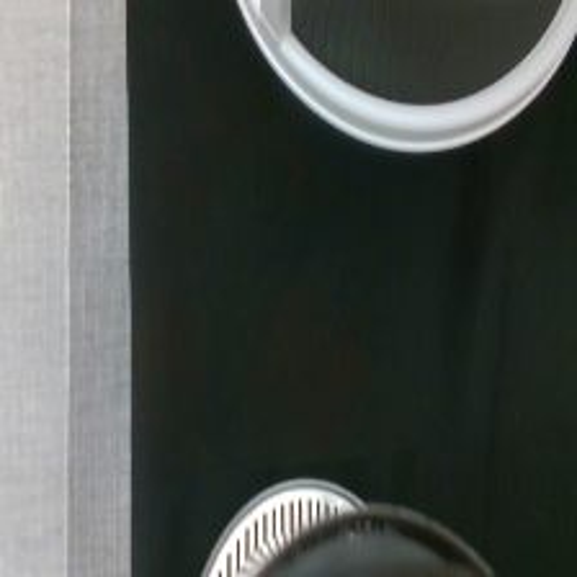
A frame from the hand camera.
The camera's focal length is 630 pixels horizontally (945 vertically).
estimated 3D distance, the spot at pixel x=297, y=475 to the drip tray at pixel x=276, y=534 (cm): 4
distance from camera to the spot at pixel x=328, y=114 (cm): 46
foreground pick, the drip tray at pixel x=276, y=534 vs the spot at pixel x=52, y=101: drip tray at pixel x=276, y=534
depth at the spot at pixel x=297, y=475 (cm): 44
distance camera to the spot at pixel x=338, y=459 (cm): 44
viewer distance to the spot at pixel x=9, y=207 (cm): 45
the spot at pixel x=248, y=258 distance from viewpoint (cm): 46
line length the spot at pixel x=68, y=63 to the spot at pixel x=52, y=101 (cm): 2
